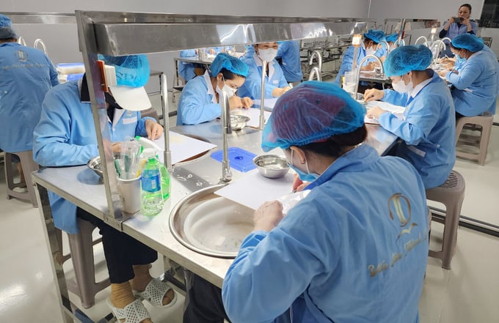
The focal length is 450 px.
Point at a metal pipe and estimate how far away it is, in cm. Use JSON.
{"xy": [165, 121], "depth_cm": 152.9}
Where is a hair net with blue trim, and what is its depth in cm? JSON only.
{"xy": [311, 116], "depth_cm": 114.3}
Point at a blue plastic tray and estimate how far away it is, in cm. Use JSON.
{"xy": [237, 159], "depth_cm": 189.2}
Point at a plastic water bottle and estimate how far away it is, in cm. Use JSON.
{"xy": [151, 184], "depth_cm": 140.8}
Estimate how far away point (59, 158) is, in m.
1.711
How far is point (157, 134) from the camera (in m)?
2.083
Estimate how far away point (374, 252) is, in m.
1.078
